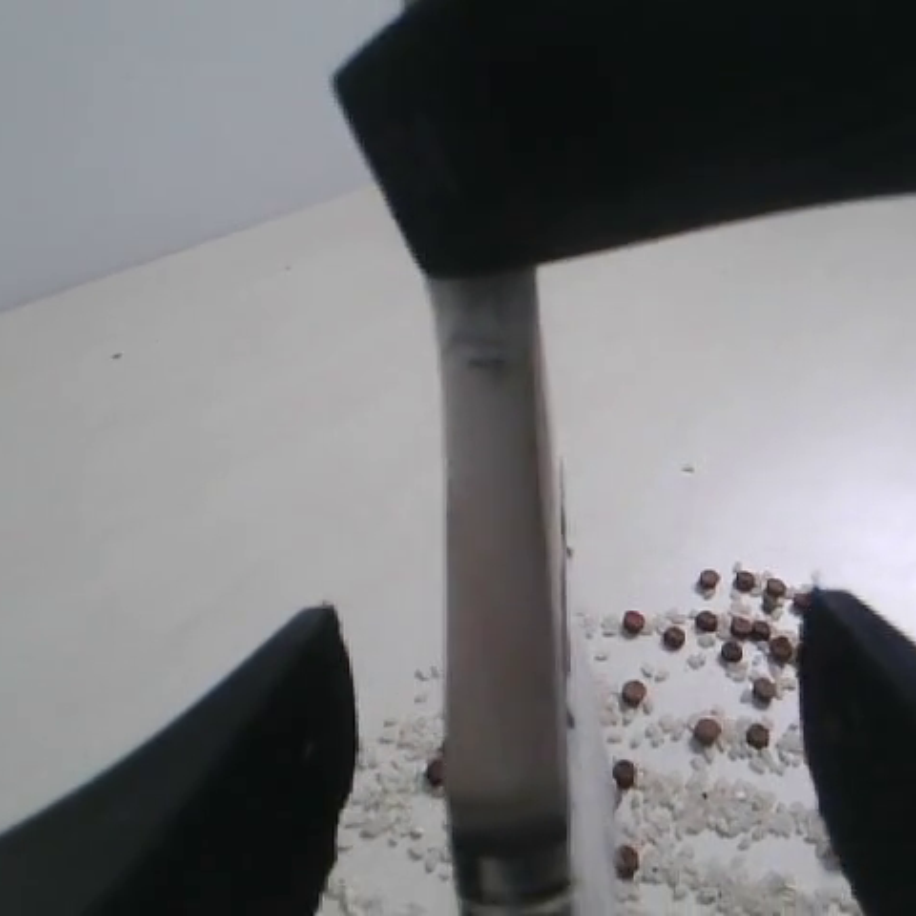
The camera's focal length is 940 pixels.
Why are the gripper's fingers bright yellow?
They aren't yellow; the gripper's fingers are black or very dark.
How much should the end effector move right or left, up or down, and forward or back to get to the point located at (x=499, y=573)? Reply in plain English.
To land the fingertips on the point located at (x=499, y=573), translate the gripper 0.8 centimetres left, 2.7 centimetres up and 2.4 centimetres back.
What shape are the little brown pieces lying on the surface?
Small and roundish
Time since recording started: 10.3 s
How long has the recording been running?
It has been running for 10.3 seconds.
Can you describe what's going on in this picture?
A dark gripper is over a pale, smooth surface, with a long greyish upright object between its fingers and a black part across the top. Small reddish-brown pieces and many tiny whitish bits are scattered on the surface below. A plain light wall is visible at the upper left.
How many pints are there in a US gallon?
There are 8 pints in a US gallon.
